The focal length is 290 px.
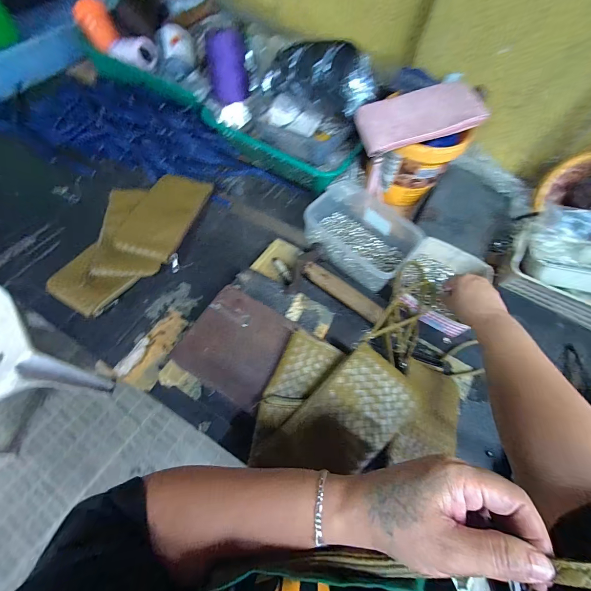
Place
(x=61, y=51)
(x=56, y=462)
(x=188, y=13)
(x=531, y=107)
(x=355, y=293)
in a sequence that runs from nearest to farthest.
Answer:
(x=355, y=293) < (x=531, y=107) < (x=188, y=13) < (x=61, y=51) < (x=56, y=462)

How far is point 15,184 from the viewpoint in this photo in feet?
1.864

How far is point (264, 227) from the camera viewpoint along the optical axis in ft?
1.909

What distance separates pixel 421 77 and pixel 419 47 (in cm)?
5.5

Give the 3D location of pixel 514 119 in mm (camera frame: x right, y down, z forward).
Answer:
(436, -350, 572)

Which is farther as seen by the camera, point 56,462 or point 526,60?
point 56,462

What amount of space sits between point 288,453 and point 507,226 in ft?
2.066

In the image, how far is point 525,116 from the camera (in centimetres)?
56.0

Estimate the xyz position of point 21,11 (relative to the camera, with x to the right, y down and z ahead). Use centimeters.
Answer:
(-83.4, -86.3, 87.4)

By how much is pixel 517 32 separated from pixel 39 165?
3.073 ft

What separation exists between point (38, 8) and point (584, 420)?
5.173ft

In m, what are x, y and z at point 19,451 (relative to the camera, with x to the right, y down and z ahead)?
(-1.017, 0.575, 1.056)

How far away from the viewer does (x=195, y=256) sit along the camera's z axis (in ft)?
1.756

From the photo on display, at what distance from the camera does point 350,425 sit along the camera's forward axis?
345 millimetres

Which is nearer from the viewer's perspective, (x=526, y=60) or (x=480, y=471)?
(x=480, y=471)

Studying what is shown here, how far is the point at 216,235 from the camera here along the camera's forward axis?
562 mm

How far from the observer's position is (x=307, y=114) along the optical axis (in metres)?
0.608

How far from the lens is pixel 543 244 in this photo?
53.2 cm

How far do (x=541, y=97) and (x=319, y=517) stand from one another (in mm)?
754

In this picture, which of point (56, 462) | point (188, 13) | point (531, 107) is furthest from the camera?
point (56, 462)

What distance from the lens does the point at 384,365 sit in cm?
37.1

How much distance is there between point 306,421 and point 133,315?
1.139ft

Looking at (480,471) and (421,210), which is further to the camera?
(421,210)
